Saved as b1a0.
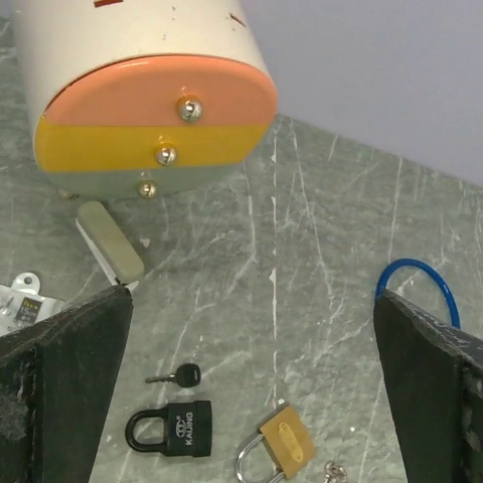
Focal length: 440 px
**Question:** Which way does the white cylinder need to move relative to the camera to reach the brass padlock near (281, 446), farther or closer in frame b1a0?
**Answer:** farther

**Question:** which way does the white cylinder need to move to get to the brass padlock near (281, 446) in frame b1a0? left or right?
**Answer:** right

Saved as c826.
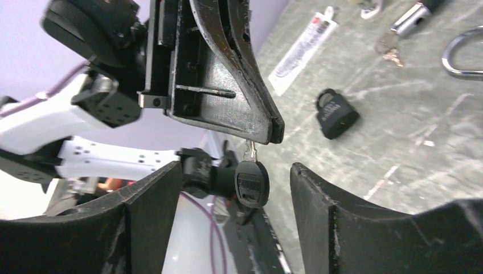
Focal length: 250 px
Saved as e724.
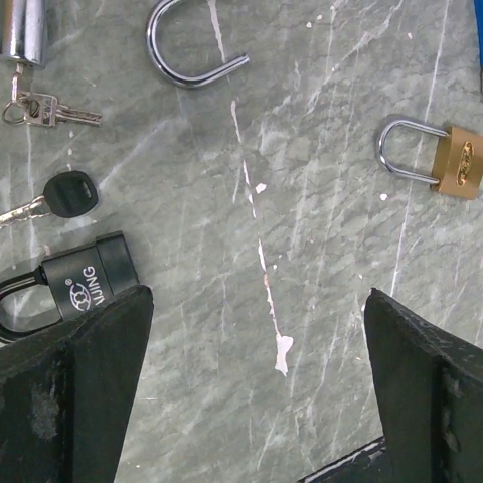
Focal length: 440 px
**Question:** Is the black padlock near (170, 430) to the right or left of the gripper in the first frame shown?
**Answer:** left

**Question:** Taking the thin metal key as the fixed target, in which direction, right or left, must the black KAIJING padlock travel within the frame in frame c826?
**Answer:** left

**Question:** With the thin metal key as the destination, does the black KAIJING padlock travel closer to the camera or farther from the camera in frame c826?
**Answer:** closer

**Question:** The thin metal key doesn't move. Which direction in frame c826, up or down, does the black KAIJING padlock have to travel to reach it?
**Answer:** down

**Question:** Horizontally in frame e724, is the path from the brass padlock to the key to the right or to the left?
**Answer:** left

